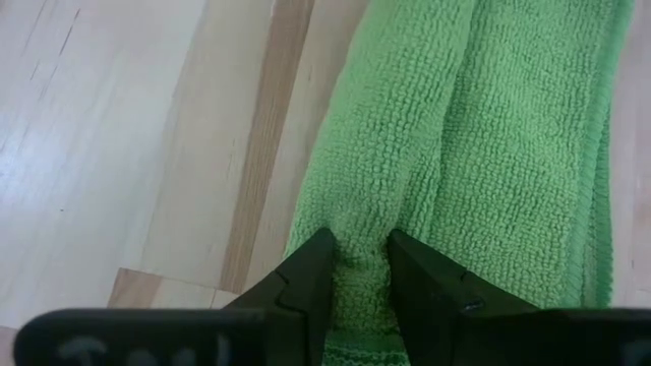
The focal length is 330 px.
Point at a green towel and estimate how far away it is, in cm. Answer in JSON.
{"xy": [358, 219], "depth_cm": 11.2}
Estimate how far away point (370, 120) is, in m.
0.12
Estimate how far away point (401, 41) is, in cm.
11.9
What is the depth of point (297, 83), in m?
0.14
